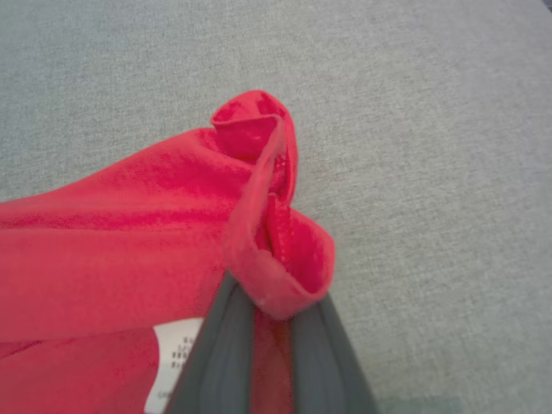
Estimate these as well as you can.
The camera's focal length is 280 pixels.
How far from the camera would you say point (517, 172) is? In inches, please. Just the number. 5.6
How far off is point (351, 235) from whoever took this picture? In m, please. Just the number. 0.131
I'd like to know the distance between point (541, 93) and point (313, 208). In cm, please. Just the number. 15.8
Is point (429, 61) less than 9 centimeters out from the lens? nope
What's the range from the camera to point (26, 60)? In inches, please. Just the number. 6.8
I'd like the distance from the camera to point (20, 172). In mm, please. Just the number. 142
